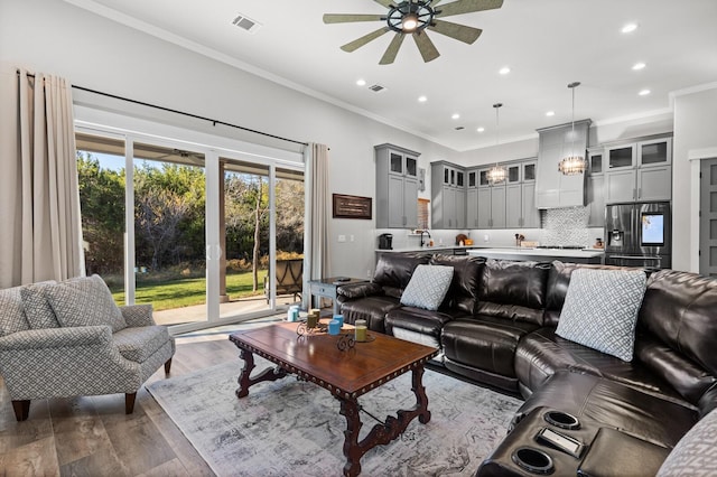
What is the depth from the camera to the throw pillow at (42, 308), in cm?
215.0
